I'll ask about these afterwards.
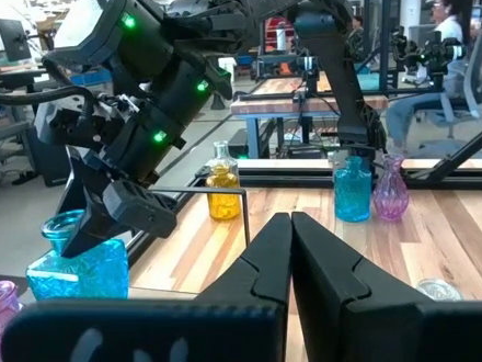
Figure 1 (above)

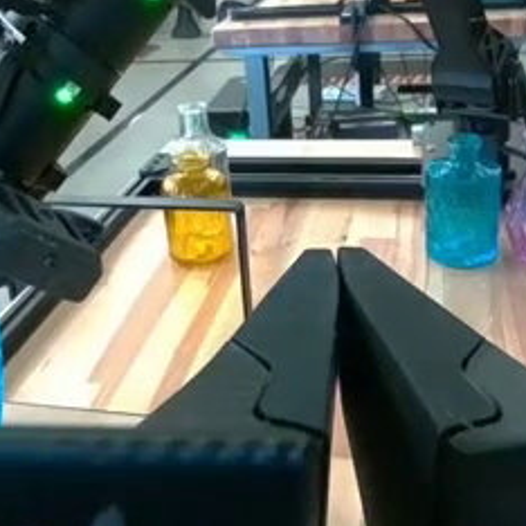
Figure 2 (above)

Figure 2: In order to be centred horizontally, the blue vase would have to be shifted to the left.
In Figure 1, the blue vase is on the right.
